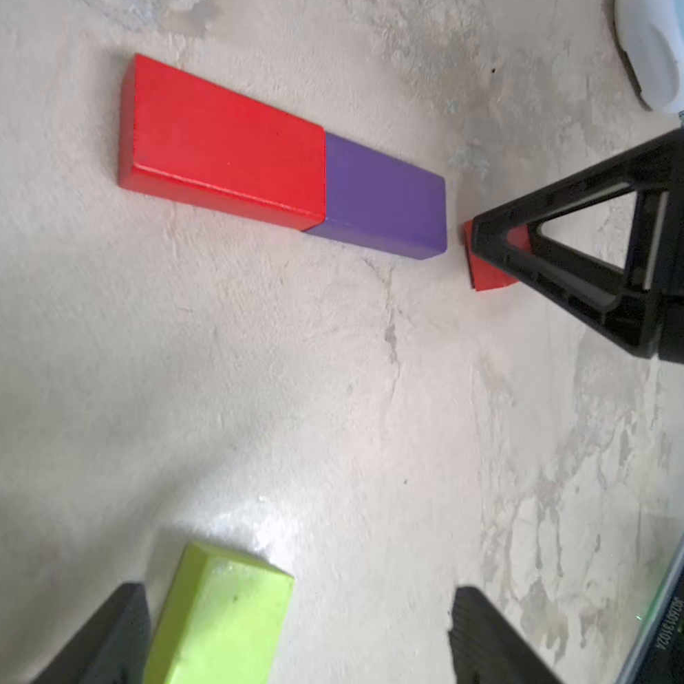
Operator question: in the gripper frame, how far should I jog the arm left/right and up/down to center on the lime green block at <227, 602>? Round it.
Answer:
To center the lime green block at <227, 602> on the tool axis, the gripper moves 2 cm left and 2 cm down.
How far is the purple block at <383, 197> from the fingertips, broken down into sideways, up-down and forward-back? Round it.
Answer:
The purple block at <383, 197> is 3 cm right, 6 cm up and 10 cm forward.
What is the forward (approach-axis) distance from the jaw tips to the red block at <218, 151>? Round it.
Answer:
7 cm forward.
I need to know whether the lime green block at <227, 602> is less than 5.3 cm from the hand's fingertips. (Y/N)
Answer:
Y.
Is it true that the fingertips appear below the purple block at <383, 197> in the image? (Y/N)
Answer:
Y.
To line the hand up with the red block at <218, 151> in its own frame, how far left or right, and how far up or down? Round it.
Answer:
The in-plane displacement from the gripper axis to the red block at <218, 151> amounts to 2 cm left and 8 cm up.
